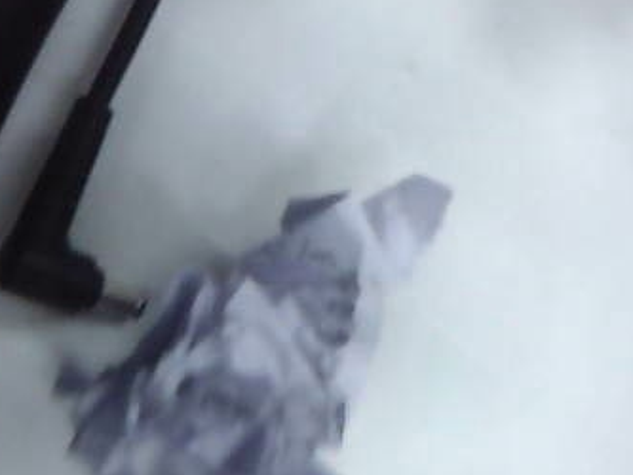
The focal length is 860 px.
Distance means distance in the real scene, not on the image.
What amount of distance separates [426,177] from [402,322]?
28mm

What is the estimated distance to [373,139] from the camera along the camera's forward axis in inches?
6.44

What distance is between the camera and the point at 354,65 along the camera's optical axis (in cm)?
16.2

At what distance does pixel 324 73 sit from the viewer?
161 millimetres

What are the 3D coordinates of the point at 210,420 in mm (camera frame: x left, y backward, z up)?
(15, -119, -26)

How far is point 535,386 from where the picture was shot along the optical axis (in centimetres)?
17.3

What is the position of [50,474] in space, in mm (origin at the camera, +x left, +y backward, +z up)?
(49, -155, -44)

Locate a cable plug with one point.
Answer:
(65, 272)

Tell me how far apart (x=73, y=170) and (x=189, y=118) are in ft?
0.078

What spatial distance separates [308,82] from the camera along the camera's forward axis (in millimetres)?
161

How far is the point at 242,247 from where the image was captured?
0.160 m

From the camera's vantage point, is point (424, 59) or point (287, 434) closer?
point (287, 434)

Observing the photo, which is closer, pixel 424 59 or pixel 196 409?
pixel 196 409

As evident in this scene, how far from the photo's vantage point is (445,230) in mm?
167

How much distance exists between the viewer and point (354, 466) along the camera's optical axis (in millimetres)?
166

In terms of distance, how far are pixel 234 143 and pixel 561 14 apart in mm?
67
